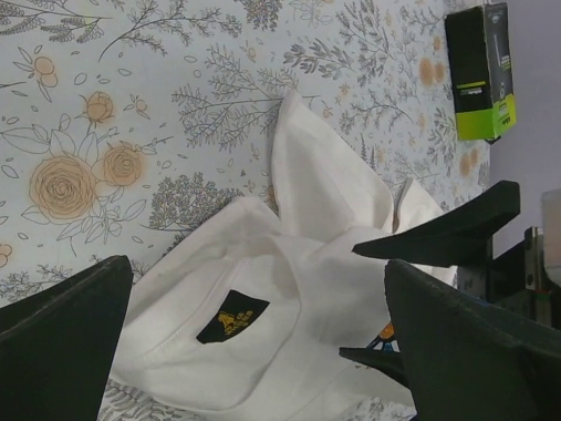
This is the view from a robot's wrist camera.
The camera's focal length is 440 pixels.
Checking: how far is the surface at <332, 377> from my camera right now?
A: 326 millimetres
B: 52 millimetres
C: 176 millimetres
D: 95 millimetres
A

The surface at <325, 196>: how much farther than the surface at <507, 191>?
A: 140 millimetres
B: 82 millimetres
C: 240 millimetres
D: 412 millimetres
A

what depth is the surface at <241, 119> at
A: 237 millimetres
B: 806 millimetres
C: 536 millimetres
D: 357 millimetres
D

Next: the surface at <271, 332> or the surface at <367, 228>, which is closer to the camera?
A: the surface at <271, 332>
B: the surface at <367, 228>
A

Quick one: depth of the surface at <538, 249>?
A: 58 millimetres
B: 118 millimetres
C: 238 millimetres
C

